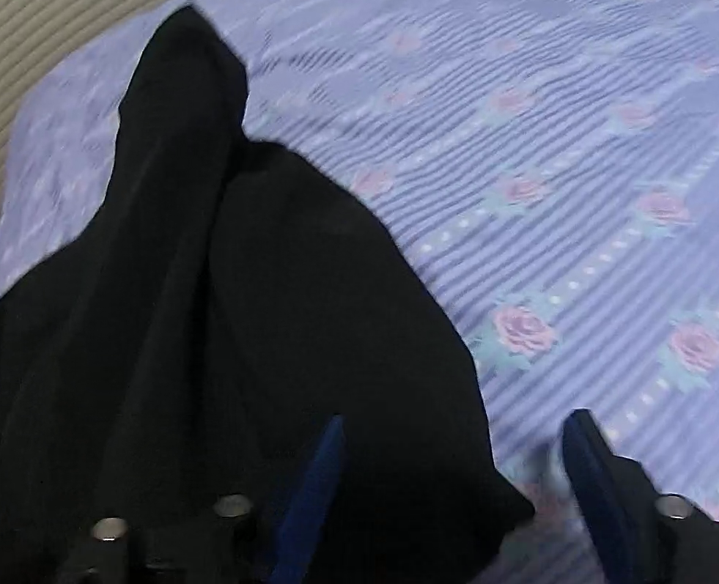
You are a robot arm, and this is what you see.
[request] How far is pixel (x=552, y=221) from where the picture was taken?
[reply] Roughly 0.18 meters
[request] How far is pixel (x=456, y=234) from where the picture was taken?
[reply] Roughly 0.18 meters
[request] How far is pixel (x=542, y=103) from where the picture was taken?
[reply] Roughly 0.21 meters
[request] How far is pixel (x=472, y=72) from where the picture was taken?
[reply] Roughly 0.24 meters
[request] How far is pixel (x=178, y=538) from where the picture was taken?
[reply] Roughly 0.07 meters
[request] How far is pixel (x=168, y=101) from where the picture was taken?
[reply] Roughly 0.20 meters
